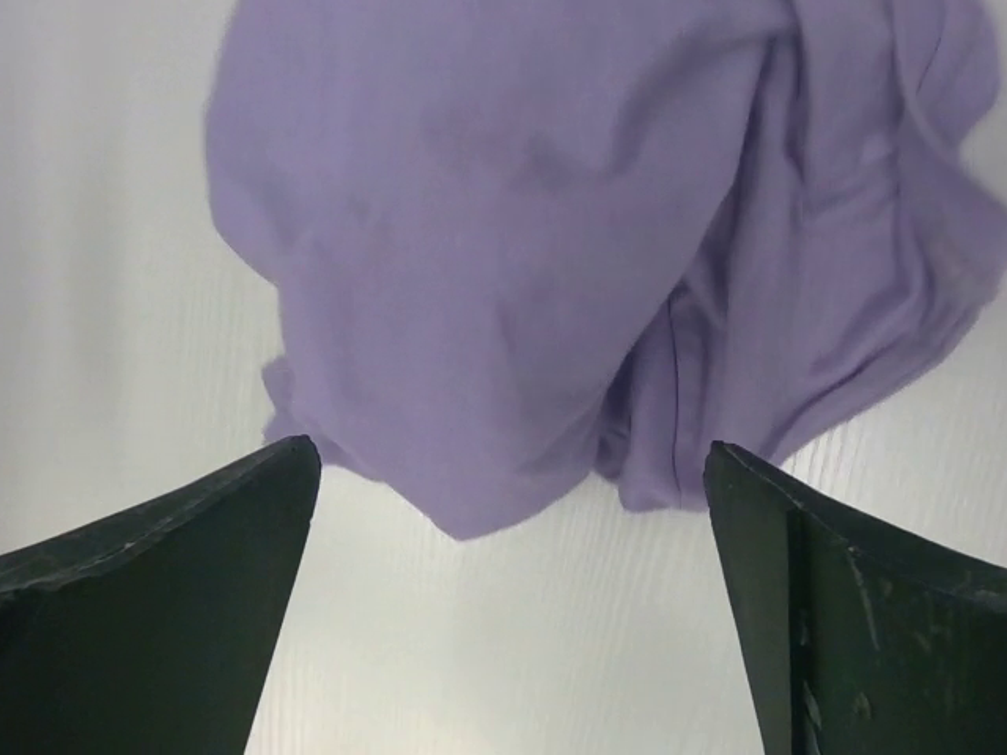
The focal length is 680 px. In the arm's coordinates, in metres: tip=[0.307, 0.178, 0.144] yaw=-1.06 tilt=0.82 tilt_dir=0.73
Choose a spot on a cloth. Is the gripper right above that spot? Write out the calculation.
Cloth: at (620, 228)
Spot straight below the gripper: (574, 409)
Gap right in the image: about 0.017 m
Gap up in the image: about 0.056 m
Image right, in the arm's axes = (cos(yaw), sin(yaw)) = (cos(-1.06), sin(-1.06)) = (0.489, -0.872)
Image up, in the arm's axes = (-sin(yaw), cos(yaw)) = (0.872, 0.489)
Move = gap right * image right + gap up * image up = 0.017 * (0.489, -0.872) + 0.056 * (0.872, 0.489) = (0.057, 0.013) m
New position = tip + move = (0.307, 0.178) + (0.057, 0.013) = (0.364, 0.191) m
Length of the move = sqrt(0.057^2 + 0.013^2) = 0.058 m
Lined up (within 0.02 m)? 0.058 >= 0.02, so no
